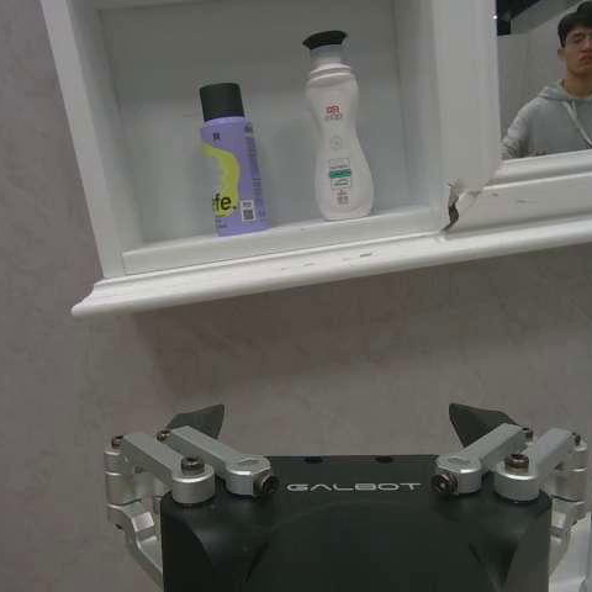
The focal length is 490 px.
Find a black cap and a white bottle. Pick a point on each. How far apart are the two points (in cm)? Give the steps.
Black cap: at (221, 99), depth ≈ 39.4 cm
White bottle: at (344, 184), depth ≈ 39.2 cm
Gap in the image plane ≈ 12.2 cm
Depth gap = 39.4 - 39.2 = 0.2 cm
Total distance = √(gap in the image plane² + depth gap²) = √(12.2² + 0.2²) = 12.2 cm
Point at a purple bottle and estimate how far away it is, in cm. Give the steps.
Location: (227, 132)
Edges: (219, 85), (243, 233)
Size in the image = √((243 - 219)² + (233 - 85)²) = 150 px
True size ≈ 12.2 cm
Distance = focal length × true size / size in the image = 490 × 12.2 / 150 = 39.9 cm
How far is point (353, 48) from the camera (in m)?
0.451
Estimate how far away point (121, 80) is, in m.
0.429
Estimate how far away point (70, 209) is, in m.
0.450
